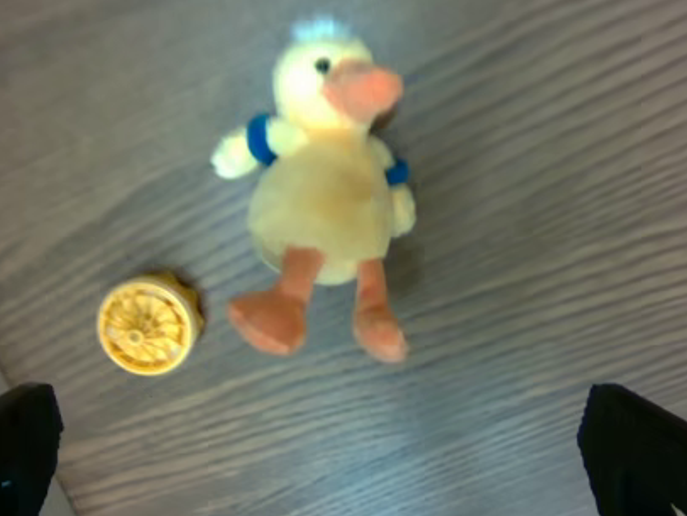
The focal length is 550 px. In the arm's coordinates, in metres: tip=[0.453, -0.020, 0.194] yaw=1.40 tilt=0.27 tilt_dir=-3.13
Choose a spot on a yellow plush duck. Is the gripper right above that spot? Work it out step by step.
Yellow plush duck: pixel (334, 202)
Where the gripper would land: (328, 248)
Error right in the picture ~ 0.002 m
Error up in the picture ~ 0.020 m
Picture right, in the arm's axes = (cos(yaw), sin(yaw)) = (cos(1.40), sin(1.40)) = (0.170, 0.985)
Picture up, in the arm's axes = (-sin(yaw), cos(yaw)) = (-0.985, 0.170)
Move = error right * picture right + error up * picture up = 0.002 * (0.170, 0.985) + 0.020 * (-0.985, 0.170) = (-0.019, 0.005) m
Target = tip + move = (0.453, -0.020) + (-0.019, 0.005) = (0.434, -0.015) m
Distance to move = sqrt((-0.019)**2 + 0.005**2) = 0.01965 m
Lined up (within 0.02 m)? 0.01965 < 0.02, so yes
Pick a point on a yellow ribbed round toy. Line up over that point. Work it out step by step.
Yellow ribbed round toy: pixel (149, 315)
Where the gripper would land: (328, 248)
Error right in the picture ~ -0.093 m
Error up in the picture ~ -0.048 m
Picture right, in the arm's axes = (cos(yaw), sin(yaw)) = (cos(1.40), sin(1.40)) = (0.170, 0.985)
Picture up, in the arm's axes = (-sin(yaw), cos(yaw)) = (-0.985, 0.170)
Move = error right * picture right + error up * picture up = -0.093 * (0.170, 0.985) + (-0.048) * (-0.985, 0.170) = (0.031, -0.100) m
Target = tip + move = (0.453, -0.020) + (0.031, -0.100) = (0.484, -0.120) m
Distance to move = sqrt(0.031**2 + (-0.100)**2) = 0.105 m
Lined up to begin with (within 0.02 m)? 0.105 >= 0.02, so no
